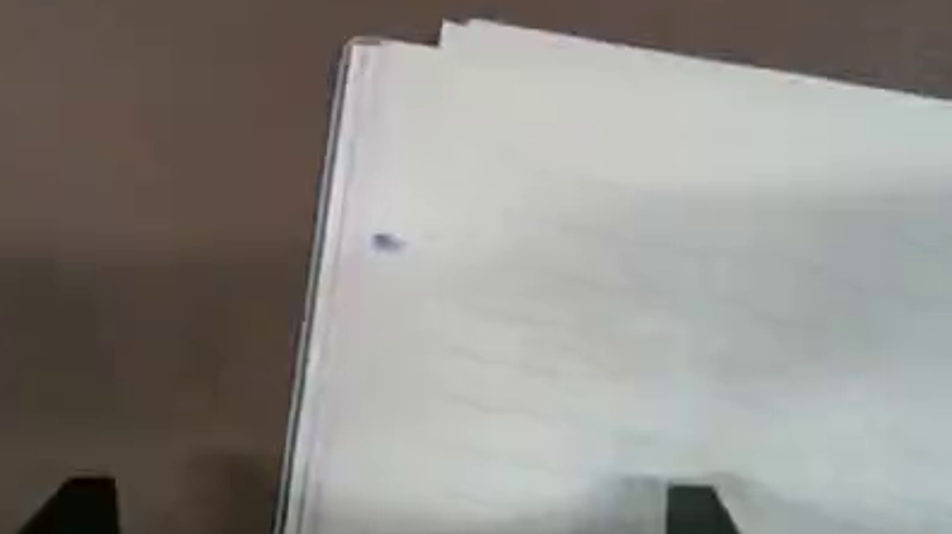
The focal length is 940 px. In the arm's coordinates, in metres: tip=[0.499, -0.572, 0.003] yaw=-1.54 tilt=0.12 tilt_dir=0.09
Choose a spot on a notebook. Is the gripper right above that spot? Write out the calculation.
Notebook: at (909, 323)
Where the gripper would land: (399, 487)
Gap right in the picture ≈ 0.085 m
Gap up in the picture ≈ 0.028 m
Picture right, in the arm's axes = (cos(yaw), sin(yaw)) = (cos(-1.54), sin(-1.54)) = (0.031, -1.000)
Picture up, in the arm's axes = (-sin(yaw), cos(yaw)) = (1.000, 0.031)
Move = gap right · picture right + gap up · picture up = 0.085 · (0.031, -1.000) + 0.028 · (1.000, 0.031) = (0.031, -0.084) m
Target = tip + move = (0.499, -0.572) + (0.031, -0.084) = (0.530, -0.656) m
Distance to move = √(0.031² + (-0.084)²) = 0.090 m
Lined up (within 0.02 m)? 0.090 ≥ 0.02, so no
